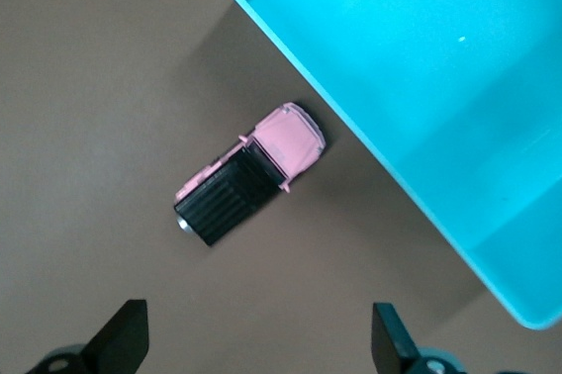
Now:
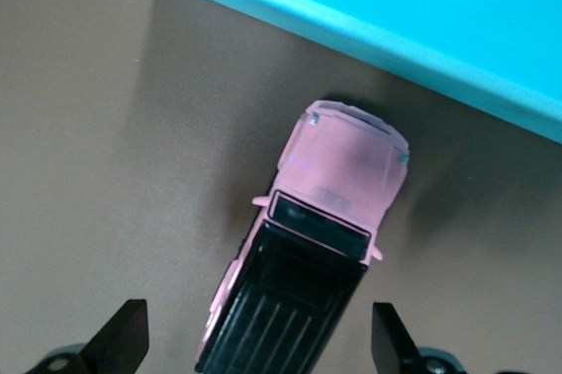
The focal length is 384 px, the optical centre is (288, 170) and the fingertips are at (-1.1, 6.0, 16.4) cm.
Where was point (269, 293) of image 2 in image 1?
[230, 181]
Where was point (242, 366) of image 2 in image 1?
[200, 214]
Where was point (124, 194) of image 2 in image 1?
[159, 102]
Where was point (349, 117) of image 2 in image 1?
[303, 118]
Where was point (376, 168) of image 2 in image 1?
[304, 148]
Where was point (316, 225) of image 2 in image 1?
[264, 161]
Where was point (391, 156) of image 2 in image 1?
[314, 146]
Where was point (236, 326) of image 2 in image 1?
[206, 191]
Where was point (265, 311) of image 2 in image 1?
[224, 190]
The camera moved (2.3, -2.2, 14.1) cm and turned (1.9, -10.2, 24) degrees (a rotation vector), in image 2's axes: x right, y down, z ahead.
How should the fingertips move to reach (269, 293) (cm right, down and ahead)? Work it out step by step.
In image 1: (230, 181)
Lens distortion: small
Corrected for the turn = (230, 181) rotated by (-1.9, 10.2, -24) degrees = (309, 202)
Disparity in y = 202 - 293 = -91 px
Pixels from centre = 202 - 170 = 32 px
Depth = (focal length * move down - pixels from centre * move ahead) / disparity = (384 * (-2.2) - 32 * 14.1) / (-91) = (-844.8 - 451.2) / (-91) = -1296 / (-91) = 14.2 cm
Right of the camera = (x - centre x) * depth / focal length = (269 - 288) * 14.2 / 384 = -0.7 cm
Down from the camera = (y - centre y) * depth / focal length = (293 - 170) * 14.2 / 384 = 4.5 cm
Offset = (right, down, depth) - fingertips = (-0.7, 4.5, 14.2) - (-1.1, 6.0, 16.4) = (0.4, -1.5, -2.2) cm
If I closed now, would that point be between the fingertips? maybe
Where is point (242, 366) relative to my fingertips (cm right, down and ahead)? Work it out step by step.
In image 1: (200, 214)
Lens distortion: small
Corrected for the turn = (200, 214) rotated by (-1.9, 10.2, -24) degrees = (295, 243)
Disparity in y = 243 - 366 = -123 px
Pixels from centre = 243 - 170 = 73 px
Depth = (focal length * move down - pixels from centre * move ahead) / disparity = (384 * (-2.2) - 73 * 14.1) / (-123) = (-844.8 - 1029.3) / (-123) = -1874.1 / (-123) = 15.2 cm
Right of the camera = (x - centre x) * depth / focal length = (242 - 288) * 15.2 / 384 = -1.8 cm
Down from the camera = (y - centre y) * depth / focal length = (366 - 170) * 15.2 / 384 = 7.8 cm
Offset = (right, down, depth) - fingertips = (-1.8, 7.8, 15.2) - (-1.1, 6.0, 16.4) = (-0.7, 1.8, -1.2) cm
If I closed now, would that point be between the fingertips? maybe
